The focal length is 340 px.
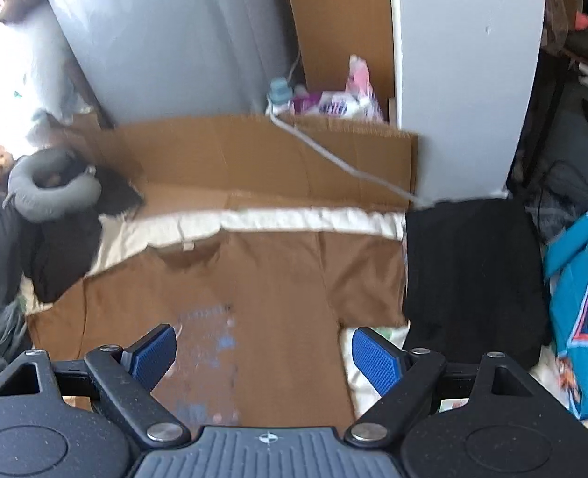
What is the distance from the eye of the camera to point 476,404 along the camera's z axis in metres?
0.061

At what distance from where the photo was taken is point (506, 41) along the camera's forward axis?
0.403 m

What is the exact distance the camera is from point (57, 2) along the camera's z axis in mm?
535

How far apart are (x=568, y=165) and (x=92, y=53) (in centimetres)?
117.9

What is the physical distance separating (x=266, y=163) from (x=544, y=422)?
29.85 inches

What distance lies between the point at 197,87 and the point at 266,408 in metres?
0.657

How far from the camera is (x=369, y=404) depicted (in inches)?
20.38

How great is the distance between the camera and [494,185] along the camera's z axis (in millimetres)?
620

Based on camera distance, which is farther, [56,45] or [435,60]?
[56,45]

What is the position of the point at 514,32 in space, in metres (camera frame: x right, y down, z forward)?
(0.342, -0.315, 0.385)

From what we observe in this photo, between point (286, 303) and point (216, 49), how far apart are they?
1.722ft

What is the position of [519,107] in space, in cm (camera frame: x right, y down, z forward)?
(39.2, -22.9, 48.3)

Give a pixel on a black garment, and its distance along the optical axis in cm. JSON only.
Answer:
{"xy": [470, 274], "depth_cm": 51.9}

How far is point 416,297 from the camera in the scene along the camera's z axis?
0.517 metres

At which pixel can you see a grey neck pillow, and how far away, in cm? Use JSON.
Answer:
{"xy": [50, 189], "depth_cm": 73.8}

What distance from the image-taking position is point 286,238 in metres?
0.736

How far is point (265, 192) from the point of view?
2.806 ft

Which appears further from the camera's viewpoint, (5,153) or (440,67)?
(5,153)

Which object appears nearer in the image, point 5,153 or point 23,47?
point 23,47
